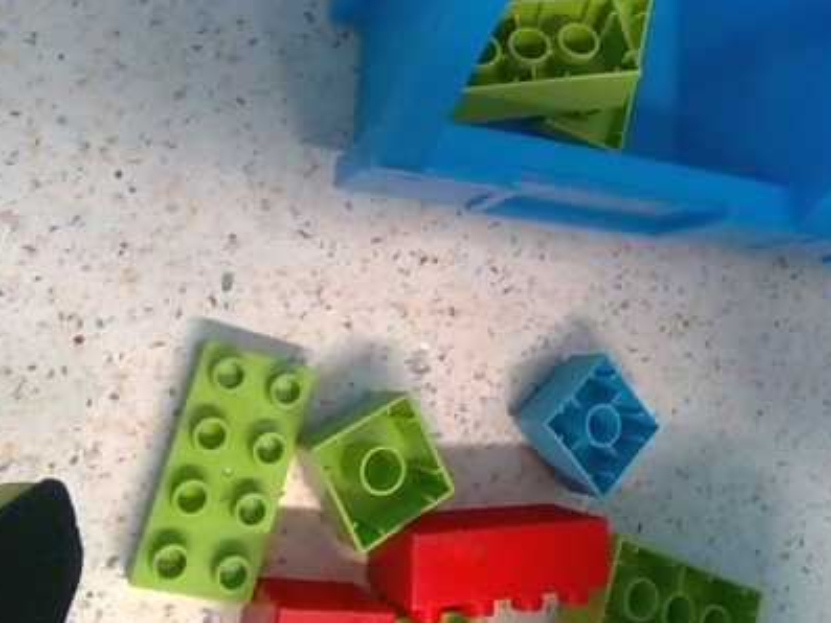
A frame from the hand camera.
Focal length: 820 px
Someone meant to say 'the left one' of the small green brick located at (373, 452) and the blue brick located at (587, 421), as the camera sees them, but said 'the right one' by mistake. Which did they intend, the blue brick located at (587, 421) or the small green brick located at (373, 452)?
[A] the small green brick
[B] the blue brick
A
Sweeping your eyes right to left across the picture, which one do you see second, the blue brick located at (587, 421) or the small green brick located at (373, 452)?
[A] the small green brick
[B] the blue brick
A
